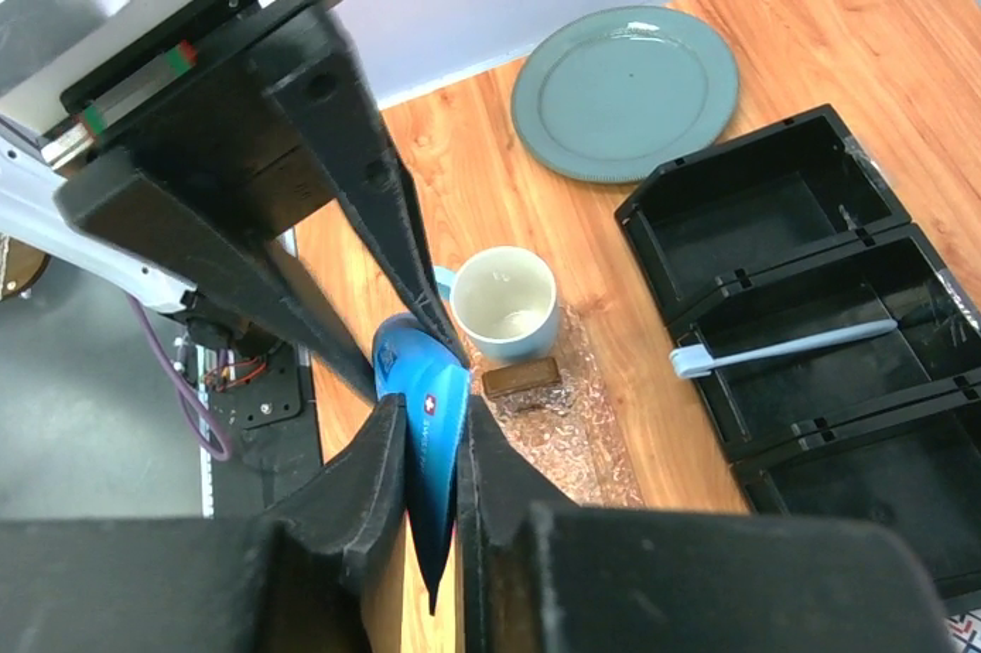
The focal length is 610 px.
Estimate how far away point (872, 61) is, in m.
0.574
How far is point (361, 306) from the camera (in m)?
0.635
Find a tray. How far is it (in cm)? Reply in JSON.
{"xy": [773, 197], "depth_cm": 55.1}
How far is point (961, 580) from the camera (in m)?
0.401
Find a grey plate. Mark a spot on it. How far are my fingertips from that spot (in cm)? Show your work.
Where the fingertips would meet: pixel (405, 409), depth ≈ 14.9 cm
Grey plate: pixel (624, 98), depth ≈ 62.7 cm
Forward = object depth − fingertip depth = 62.7 − 14.9 = 47.8 cm
Right of the fingertips ≈ 20.8 cm
Down from the fingertips ≈ -26.4 cm
Distance = √(forward² + right² + down²) = √(47.8² + 20.8² + (-26.4)²) = 58.4 cm
